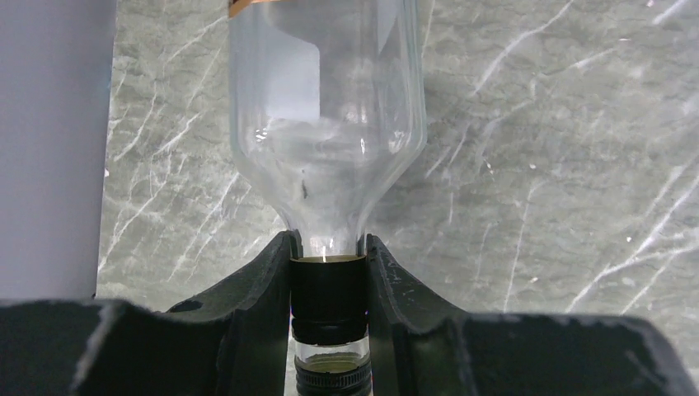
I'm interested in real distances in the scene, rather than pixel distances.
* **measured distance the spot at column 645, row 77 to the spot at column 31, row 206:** 377 millimetres
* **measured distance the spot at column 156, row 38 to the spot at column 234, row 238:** 137 millimetres
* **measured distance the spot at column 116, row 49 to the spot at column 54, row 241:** 138 millimetres
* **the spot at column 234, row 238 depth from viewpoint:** 247 millimetres
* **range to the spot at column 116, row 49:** 225 millimetres
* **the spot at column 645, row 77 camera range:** 202 millimetres
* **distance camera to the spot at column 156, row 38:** 221 millimetres
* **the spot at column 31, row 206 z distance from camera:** 220 millimetres
